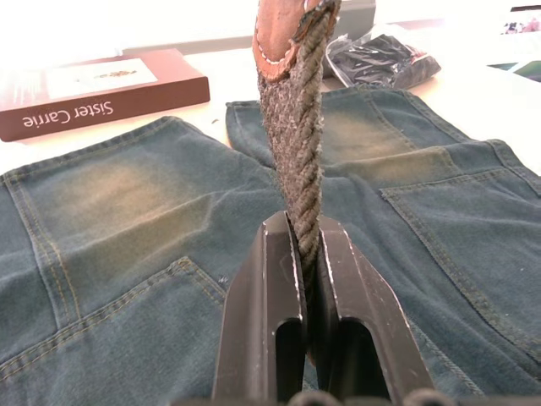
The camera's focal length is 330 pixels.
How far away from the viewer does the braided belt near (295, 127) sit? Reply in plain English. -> 6.8 cm or so.
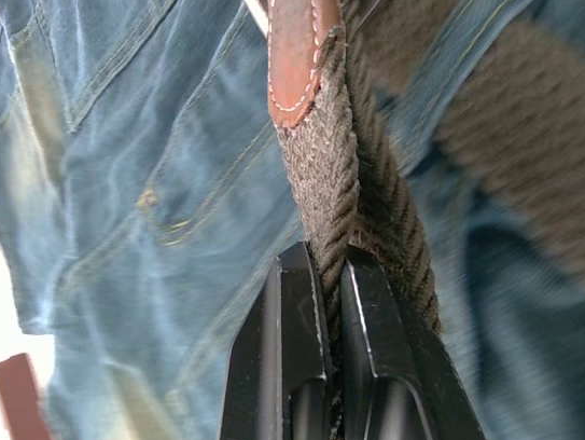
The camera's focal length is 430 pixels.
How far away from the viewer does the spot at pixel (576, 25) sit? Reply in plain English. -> 9.8 cm or so.
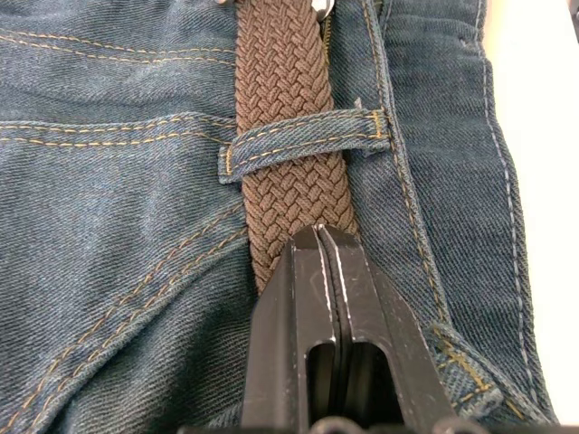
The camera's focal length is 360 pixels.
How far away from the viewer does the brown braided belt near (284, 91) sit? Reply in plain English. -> 10.5 cm or so.
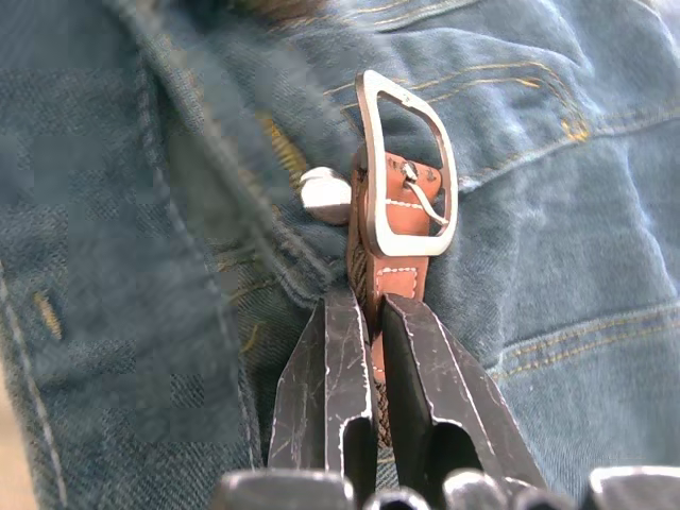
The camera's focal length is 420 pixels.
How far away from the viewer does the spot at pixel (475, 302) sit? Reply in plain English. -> 12.2 cm or so.
